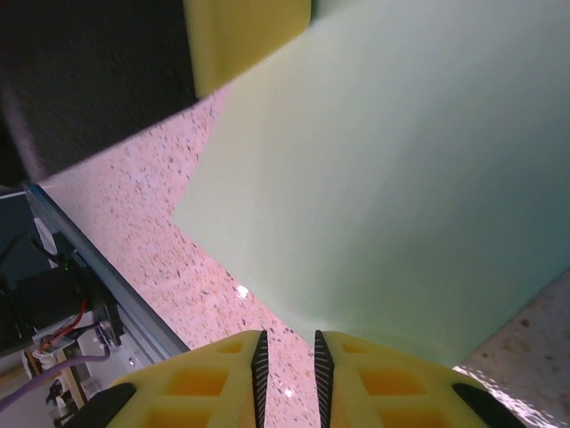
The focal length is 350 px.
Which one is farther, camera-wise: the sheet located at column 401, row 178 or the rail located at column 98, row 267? Comparing the rail located at column 98, row 267 and the sheet located at column 401, row 178, the more distant object is the rail.
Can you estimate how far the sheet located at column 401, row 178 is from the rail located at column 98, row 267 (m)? Measured in 3D, the distance from the rail located at column 98, row 267 to the sheet located at column 401, row 178 is 0.378 m.
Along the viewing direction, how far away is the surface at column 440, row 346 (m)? The distance from the camera to the surface at column 440, row 346 is 0.090 m.
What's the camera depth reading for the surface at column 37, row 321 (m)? The surface at column 37, row 321 has a depth from the camera of 0.375 m.
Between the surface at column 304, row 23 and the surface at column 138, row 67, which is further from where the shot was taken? Of the surface at column 138, row 67 and the surface at column 304, row 23, the camera is farther from the surface at column 304, row 23.
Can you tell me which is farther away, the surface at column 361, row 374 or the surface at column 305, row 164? Ranking the surface at column 361, row 374 and the surface at column 305, row 164 by depth, the farther comes out as the surface at column 305, row 164.
